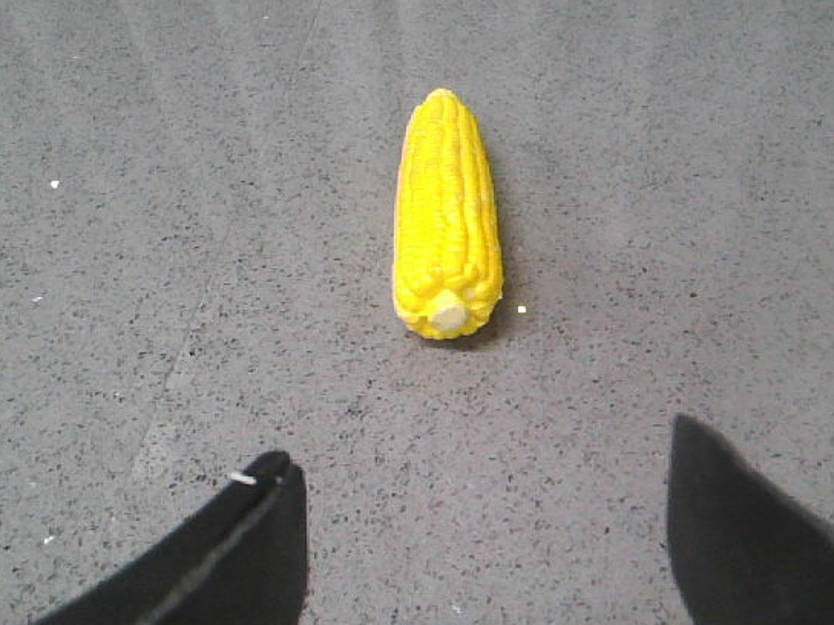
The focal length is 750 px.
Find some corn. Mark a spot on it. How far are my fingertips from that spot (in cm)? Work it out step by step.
Where the fingertips would meet: at (495, 501), depth: about 11.7 cm
Corn: at (445, 251), depth: about 31.8 cm
Ahead = object depth - fingertip depth = 31.8 - 11.7 = 20.1 cm
Right of the fingertips: about -1.6 cm
Down from the fingertips: about -5.0 cm
Straight-line distance = sqrt(ahead^2 + right^2 + down^2) = sqrt(20.1^2 + (-1.6)^2 + (-5.0)^2) = 20.8 cm
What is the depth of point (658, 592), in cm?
26.5
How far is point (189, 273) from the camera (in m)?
0.38
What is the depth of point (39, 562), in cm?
27.6
